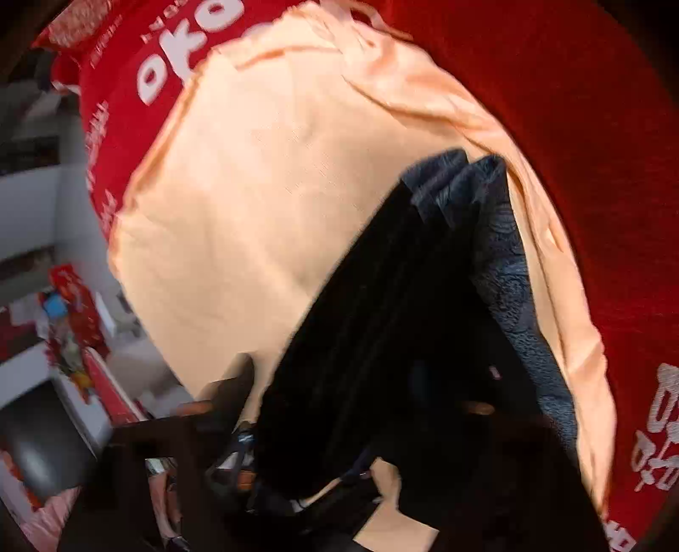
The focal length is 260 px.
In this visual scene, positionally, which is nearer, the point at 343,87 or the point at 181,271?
the point at 343,87

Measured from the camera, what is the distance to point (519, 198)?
14.1 cm

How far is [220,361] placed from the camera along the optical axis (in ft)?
0.943

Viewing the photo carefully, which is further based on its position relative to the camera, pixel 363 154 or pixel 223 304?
pixel 223 304

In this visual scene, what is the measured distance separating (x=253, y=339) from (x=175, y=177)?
0.204 m

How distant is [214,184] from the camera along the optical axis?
225 millimetres

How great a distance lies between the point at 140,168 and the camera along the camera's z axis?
252 mm

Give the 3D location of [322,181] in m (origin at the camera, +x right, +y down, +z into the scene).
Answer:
(-0.009, -0.081, 0.193)

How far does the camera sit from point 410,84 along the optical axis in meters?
0.142

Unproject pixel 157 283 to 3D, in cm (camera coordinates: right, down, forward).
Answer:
(-23.3, -0.1, 28.6)

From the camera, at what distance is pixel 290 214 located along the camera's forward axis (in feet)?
0.683

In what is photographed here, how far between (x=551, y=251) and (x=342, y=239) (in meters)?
0.165

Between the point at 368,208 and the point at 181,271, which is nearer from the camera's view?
the point at 368,208

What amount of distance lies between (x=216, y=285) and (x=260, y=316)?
6.0 cm

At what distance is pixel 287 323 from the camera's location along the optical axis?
238 millimetres

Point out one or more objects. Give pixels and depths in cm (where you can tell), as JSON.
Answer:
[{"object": "cream cloth", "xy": [276, 191], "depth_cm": 20.7}, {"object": "pants", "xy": [382, 339]}]

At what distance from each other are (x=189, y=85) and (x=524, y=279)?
1.265ft

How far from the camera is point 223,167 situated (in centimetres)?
21.7
